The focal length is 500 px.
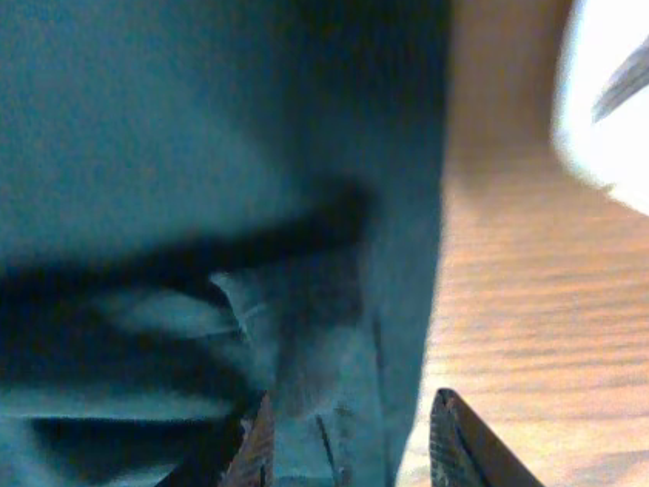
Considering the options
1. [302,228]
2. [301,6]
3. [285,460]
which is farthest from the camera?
[285,460]

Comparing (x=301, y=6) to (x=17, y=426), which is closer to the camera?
(x=301, y=6)

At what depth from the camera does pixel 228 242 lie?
0.444ft

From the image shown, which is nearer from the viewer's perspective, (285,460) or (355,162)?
(355,162)

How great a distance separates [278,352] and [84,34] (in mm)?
91

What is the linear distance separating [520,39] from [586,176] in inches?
1.61

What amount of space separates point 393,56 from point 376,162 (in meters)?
0.025

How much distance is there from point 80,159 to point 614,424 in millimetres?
185

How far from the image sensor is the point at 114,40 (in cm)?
11.4

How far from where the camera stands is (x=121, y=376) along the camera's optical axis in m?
0.145

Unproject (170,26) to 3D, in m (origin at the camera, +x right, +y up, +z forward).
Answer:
(-0.034, 0.048, 0.113)

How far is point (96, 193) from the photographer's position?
13.1 centimetres

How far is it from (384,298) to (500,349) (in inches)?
1.67

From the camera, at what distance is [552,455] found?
0.563ft

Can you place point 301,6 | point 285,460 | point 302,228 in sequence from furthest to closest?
point 285,460
point 302,228
point 301,6

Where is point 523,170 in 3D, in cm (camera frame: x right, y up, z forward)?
(5.2, 1.9, 12.8)

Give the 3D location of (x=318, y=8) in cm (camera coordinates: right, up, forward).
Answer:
(-0.1, 5.2, 11.1)

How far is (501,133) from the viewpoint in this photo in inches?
4.89

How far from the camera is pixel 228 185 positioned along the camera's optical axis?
129 mm

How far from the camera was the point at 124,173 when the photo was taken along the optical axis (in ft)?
0.422

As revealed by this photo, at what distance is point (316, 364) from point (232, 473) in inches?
3.01

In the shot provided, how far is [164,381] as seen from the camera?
0.478 feet

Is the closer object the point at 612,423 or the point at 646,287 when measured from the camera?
the point at 646,287
